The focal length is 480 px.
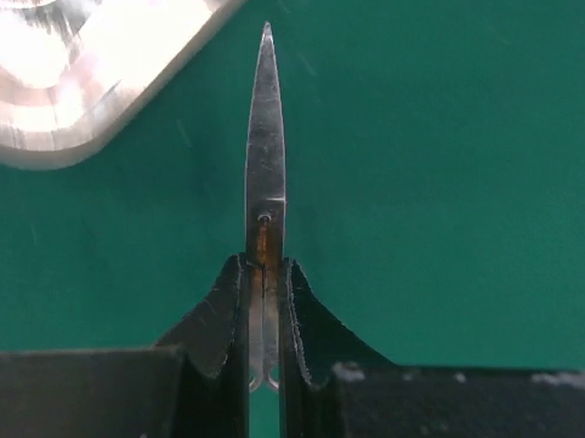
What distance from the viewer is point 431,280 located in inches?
8.08

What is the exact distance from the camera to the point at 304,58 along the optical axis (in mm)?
150

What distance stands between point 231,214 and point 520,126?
10.8 cm

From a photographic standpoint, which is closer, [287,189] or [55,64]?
[55,64]

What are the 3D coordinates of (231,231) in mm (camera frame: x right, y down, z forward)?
(-23, 5, 179)

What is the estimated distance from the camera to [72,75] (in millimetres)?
142

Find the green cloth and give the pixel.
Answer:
(454,157)

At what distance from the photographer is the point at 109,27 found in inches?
5.40

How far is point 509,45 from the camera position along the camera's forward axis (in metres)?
0.16

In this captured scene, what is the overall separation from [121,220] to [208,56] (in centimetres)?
6.7

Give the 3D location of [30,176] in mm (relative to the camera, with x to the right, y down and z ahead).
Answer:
(-89, -14, 158)

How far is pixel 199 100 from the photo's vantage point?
0.499 feet

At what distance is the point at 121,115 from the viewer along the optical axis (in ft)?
0.49

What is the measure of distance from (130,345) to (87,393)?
0.18 m

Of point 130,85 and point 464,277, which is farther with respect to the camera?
point 464,277

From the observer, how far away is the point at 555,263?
209mm

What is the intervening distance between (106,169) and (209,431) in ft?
0.42

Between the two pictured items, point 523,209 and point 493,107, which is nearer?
point 493,107

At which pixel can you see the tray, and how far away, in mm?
[54, 96], 145 mm
